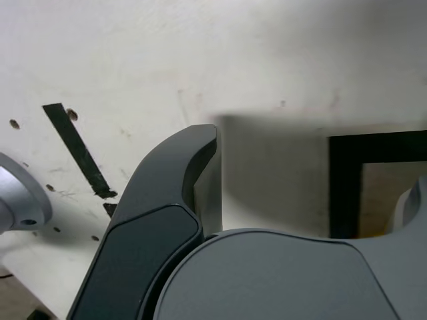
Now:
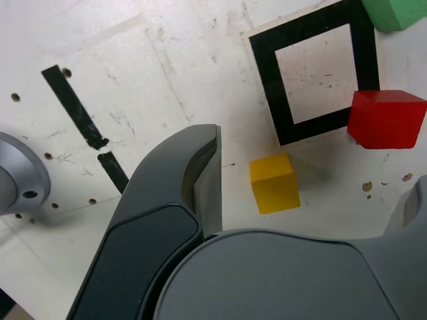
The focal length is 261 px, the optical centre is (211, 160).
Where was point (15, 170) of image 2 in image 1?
[12, 198]
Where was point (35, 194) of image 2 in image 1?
[34, 222]
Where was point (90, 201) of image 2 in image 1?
[92, 237]
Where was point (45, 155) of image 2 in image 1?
[47, 186]
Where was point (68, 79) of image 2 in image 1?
[73, 121]
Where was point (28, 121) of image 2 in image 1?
[28, 150]
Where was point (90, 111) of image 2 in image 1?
[97, 161]
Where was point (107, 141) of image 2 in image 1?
[114, 193]
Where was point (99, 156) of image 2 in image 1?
[104, 204]
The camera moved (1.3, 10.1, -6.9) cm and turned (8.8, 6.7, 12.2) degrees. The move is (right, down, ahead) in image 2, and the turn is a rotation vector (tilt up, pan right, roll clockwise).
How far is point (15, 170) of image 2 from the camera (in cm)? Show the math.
Match in image 1: (12, 198)
Lens distortion: small
With the camera's turn undone = (12, 198) rotated by (-8.8, -6.7, -12.2) degrees = (-34, 299)
Parallax in y = 299 − 170 = 129 px
Pixels from centre = 299 − 160 = 139 px
Depth = (focal length × move down − pixels from centre × move ahead) ÷ parallax = (261 × 10.1 − 139 × (-6.9)) ÷ 129 = (2636.1 − (-959.1)) ÷ 129 = 3595.2 ÷ 129 = 27.9 cm
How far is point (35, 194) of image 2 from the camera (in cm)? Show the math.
Match in image 1: (34, 222)
Lens distortion: small
With the camera's turn undone = (34, 222) rotated by (-8.8, -6.7, -12.2) degrees = (-3, 321)
Parallax in y = 321 − 194 = 127 px
Pixels from centre = 321 − 160 = 161 px
Depth = (focal length × move down − pixels from centre × move ahead) ÷ parallax = (261 × 10.1 − 161 × (-6.9)) ÷ 127 = (2636.1 − (-1110.9)) ÷ 127 = 3747 ÷ 127 = 29.5 cm
